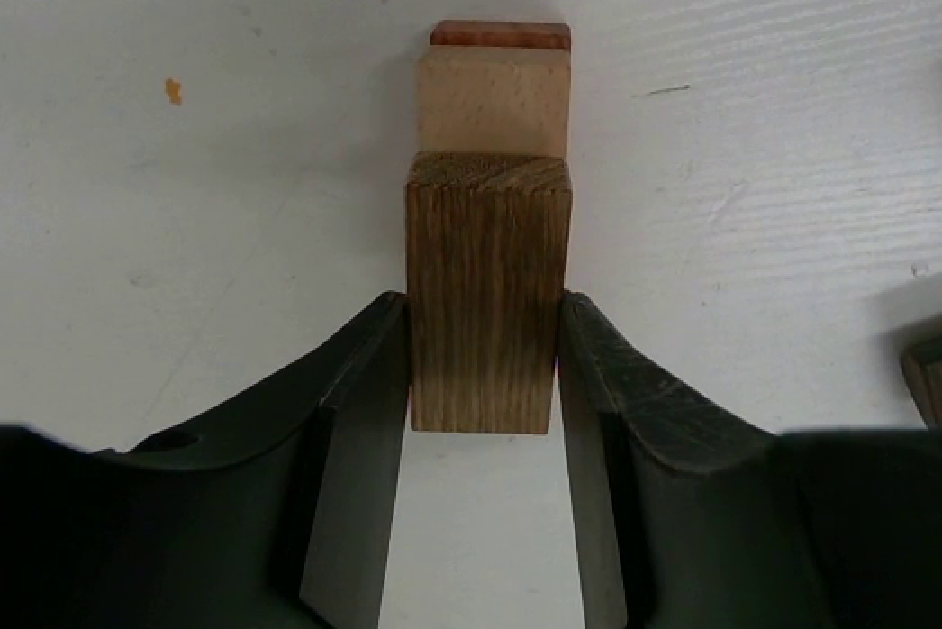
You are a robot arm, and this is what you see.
> From the tips of the fingers, how far is it to the dark brown block at (487, 213) in centimetres?
3cm
